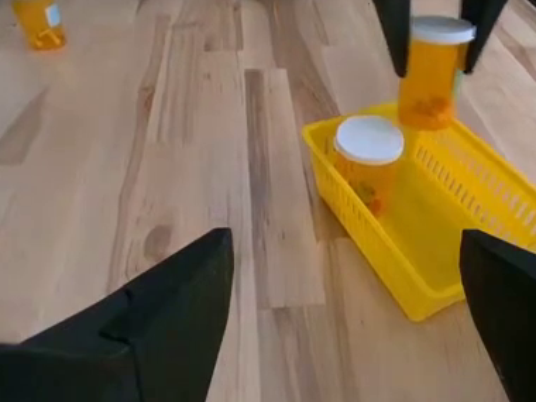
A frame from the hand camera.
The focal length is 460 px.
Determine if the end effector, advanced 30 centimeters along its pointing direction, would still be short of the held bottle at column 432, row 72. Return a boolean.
False

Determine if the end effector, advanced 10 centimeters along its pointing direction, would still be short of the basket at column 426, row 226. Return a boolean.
True

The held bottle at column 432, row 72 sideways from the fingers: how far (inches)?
2.5 inches right, approximately.

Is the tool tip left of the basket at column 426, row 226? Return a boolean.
True

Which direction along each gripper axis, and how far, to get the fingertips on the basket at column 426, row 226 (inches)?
It's 3.0 inches right, 4.1 inches down and 8.1 inches forward.

